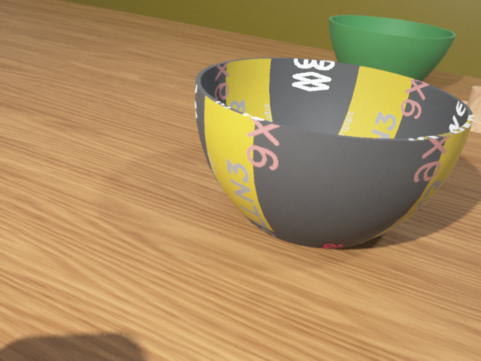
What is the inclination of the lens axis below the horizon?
roughly 26°
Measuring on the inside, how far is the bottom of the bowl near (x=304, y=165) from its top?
roughly 0.071 m
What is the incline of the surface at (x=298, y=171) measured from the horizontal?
roughly 83°
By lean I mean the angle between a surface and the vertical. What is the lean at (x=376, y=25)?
roughly 14°
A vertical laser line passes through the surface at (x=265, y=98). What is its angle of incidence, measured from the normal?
roughly 77°
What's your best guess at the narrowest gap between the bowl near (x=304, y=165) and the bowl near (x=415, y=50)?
roughly 0.176 m
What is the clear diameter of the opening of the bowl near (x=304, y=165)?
roughly 0.138 m
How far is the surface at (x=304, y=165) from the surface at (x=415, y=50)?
roughly 0.329 m
